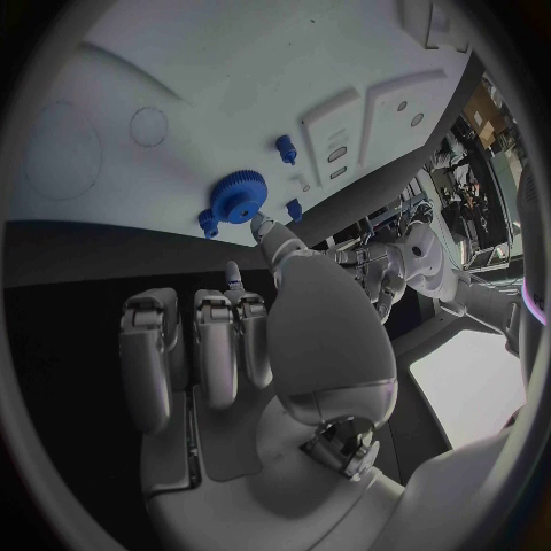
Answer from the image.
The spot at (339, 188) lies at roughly 23.2 centimeters from the camera.
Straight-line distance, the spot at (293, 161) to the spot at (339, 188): 15.9 centimeters.
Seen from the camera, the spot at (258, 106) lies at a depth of 7.6 centimeters.
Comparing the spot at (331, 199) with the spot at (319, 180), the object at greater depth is the spot at (331, 199).
